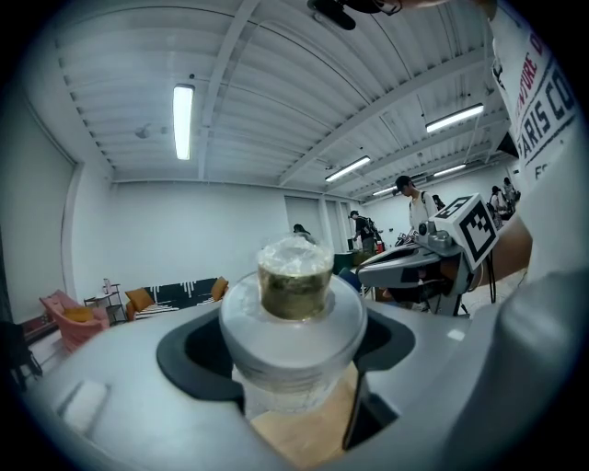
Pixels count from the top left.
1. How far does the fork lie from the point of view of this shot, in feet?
No fork in view, so I can't say.
